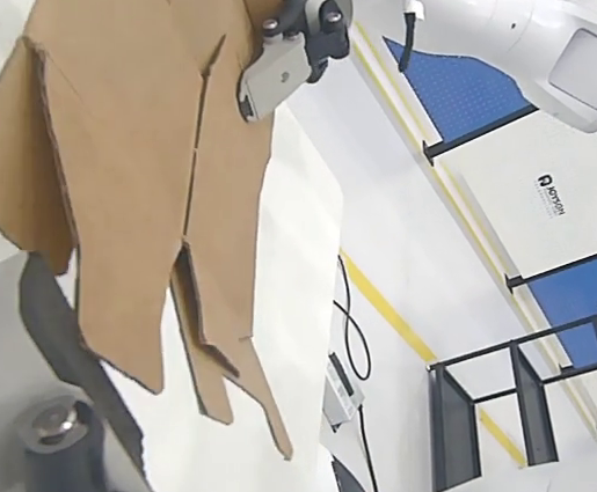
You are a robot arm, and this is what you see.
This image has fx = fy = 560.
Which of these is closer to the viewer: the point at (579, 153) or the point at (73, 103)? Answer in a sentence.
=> Between the point at (579, 153) and the point at (73, 103), the one more in the foreground is the point at (73, 103).
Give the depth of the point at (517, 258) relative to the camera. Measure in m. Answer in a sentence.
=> The estimated depth of the point at (517, 258) from the camera is 3.90 metres.
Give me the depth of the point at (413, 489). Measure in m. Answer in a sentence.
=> Measured from the camera, the point at (413, 489) is 1.86 metres away.
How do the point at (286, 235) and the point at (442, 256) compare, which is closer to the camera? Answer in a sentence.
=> Of the point at (286, 235) and the point at (442, 256), the shallower in depth is the point at (286, 235).
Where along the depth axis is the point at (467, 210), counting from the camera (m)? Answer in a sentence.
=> The image puts the point at (467, 210) at a depth of 3.72 metres.
